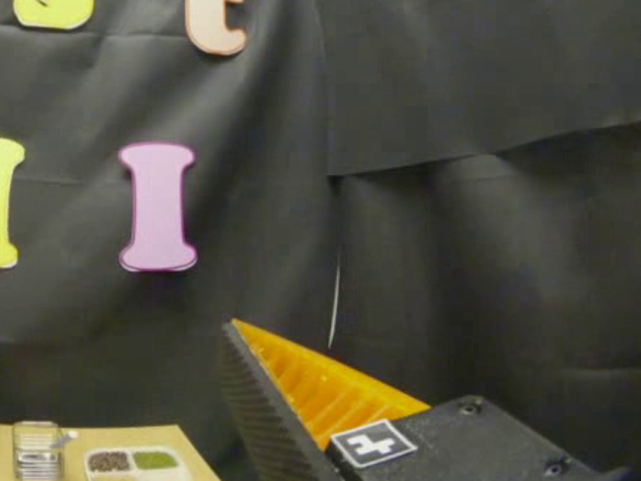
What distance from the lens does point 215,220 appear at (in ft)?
3.38

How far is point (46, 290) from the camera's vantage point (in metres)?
0.82

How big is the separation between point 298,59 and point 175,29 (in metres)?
0.34

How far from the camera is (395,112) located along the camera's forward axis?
996 mm

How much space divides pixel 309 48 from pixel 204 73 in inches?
12.78

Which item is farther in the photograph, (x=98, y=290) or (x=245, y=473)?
(x=245, y=473)

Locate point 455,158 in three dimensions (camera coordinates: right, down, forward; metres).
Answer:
(0.277, -0.157, 0.883)

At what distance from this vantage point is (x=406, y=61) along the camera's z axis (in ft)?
3.14

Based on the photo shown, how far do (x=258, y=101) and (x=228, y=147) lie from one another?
164 millimetres

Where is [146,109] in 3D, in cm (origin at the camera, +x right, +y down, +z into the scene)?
(-37.9, -33.1, 94.0)

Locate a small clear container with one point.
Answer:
(36, 453)

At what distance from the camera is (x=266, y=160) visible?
1.09m

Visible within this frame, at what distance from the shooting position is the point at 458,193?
0.88 meters

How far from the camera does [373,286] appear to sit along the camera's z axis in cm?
105.9

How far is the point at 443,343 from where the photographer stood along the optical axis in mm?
898

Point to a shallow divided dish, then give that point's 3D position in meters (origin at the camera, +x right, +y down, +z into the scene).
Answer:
[138,471], at (-0.241, 0.458, 0.667)

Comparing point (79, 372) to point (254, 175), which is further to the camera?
point (254, 175)

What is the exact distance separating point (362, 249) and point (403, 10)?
60.7 cm
